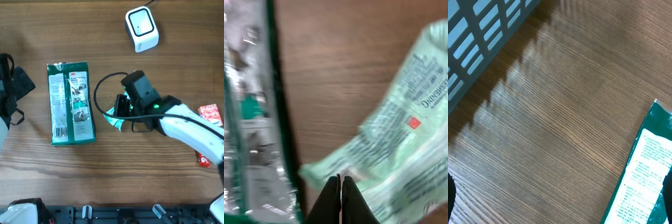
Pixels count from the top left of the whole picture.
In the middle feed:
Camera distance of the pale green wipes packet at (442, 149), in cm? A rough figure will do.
About 10 centimeters.

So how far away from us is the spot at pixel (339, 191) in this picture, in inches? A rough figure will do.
About 3 inches.

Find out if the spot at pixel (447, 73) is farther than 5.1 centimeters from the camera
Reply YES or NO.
YES.

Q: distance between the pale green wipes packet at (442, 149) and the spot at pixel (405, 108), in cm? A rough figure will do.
About 3 centimeters.

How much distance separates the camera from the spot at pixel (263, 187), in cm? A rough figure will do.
About 20 centimeters.

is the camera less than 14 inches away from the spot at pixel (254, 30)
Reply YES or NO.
YES.

